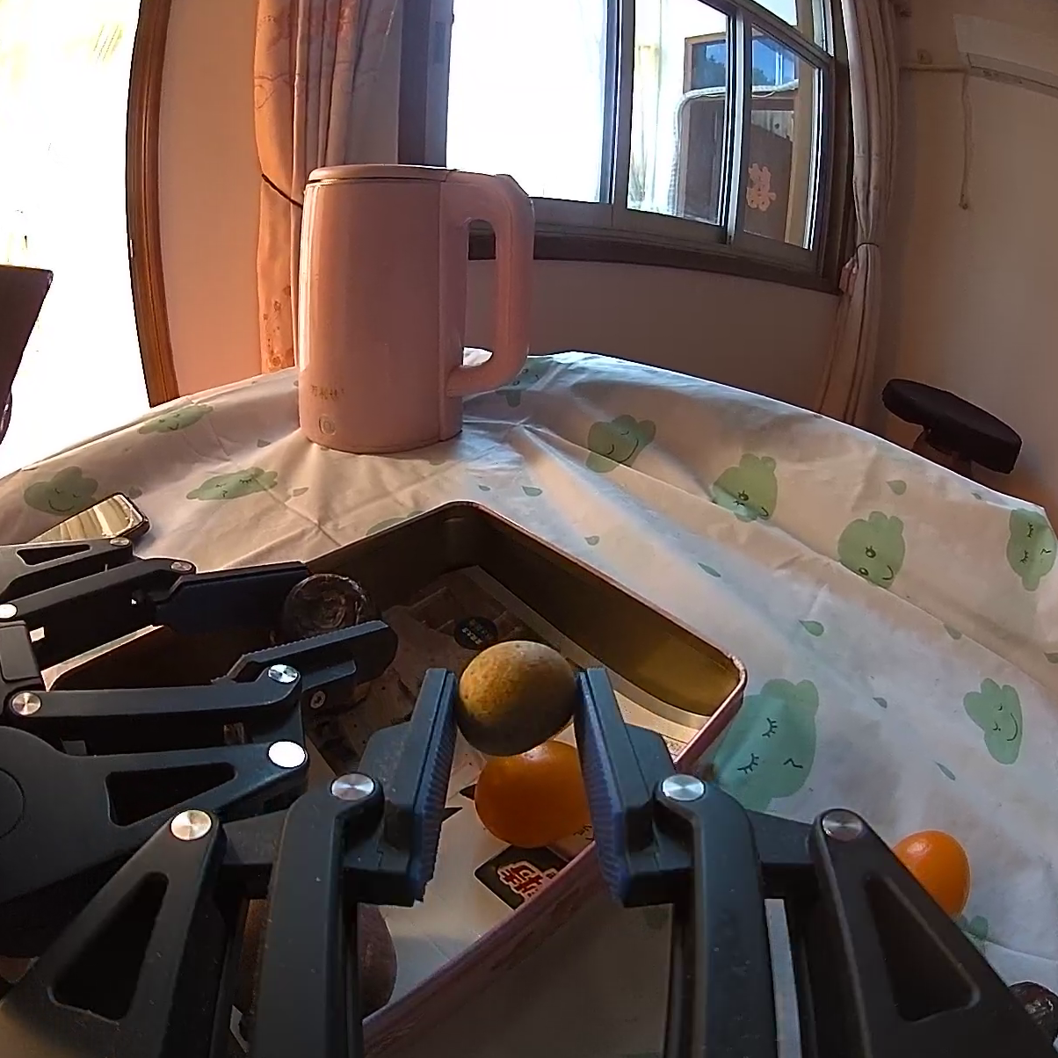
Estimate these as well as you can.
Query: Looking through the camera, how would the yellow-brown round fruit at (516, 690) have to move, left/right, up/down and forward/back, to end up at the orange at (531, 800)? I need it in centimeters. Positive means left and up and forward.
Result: -0.5, -4.3, 3.5
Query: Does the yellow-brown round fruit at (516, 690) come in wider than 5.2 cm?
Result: No.
